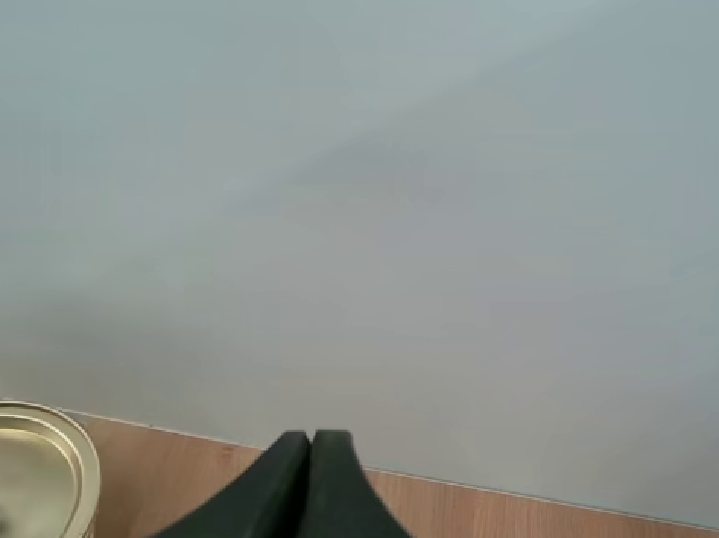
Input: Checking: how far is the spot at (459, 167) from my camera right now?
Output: 32.3 cm
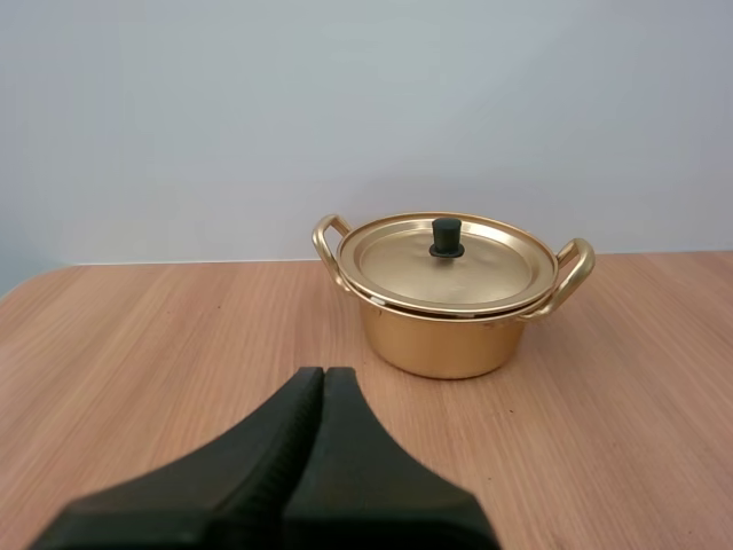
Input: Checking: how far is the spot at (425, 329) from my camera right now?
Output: 30.0 cm
